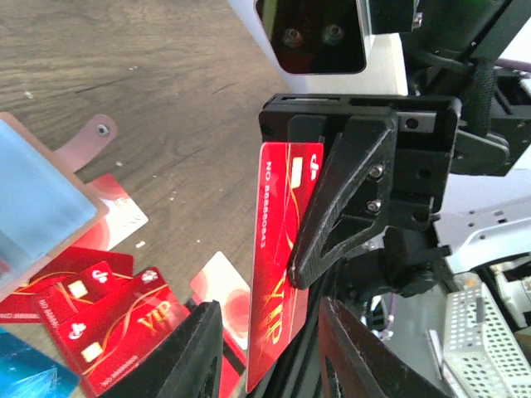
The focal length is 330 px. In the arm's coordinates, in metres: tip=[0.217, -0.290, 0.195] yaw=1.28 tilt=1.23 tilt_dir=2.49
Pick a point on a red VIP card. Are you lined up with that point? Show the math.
Red VIP card: at (290, 166)
Going straight down, the gripper lands at: (62, 386)
Offset right in the image ≈ -0.004 m
Offset up in the image ≈ 0.049 m
Image right, in the arm's axes = (cos(yaw), sin(yaw)) = (cos(1.28), sin(1.28)) = (0.287, 0.958)
Image up, in the arm's axes = (-sin(yaw), cos(yaw)) = (-0.958, 0.287)
Move = offset right * image right + offset up * image up = -0.004 * (0.287, 0.958) + 0.049 * (-0.958, 0.287) = (-0.048, 0.010) m
Goal = tip + move = (0.217, -0.290) + (-0.048, 0.010) = (0.169, -0.280) m
Length of the move = sqrt((-0.048)^2 + 0.010^2) = 0.049 m
Lined up (within 0.02 m)? 0.049 >= 0.02, so no
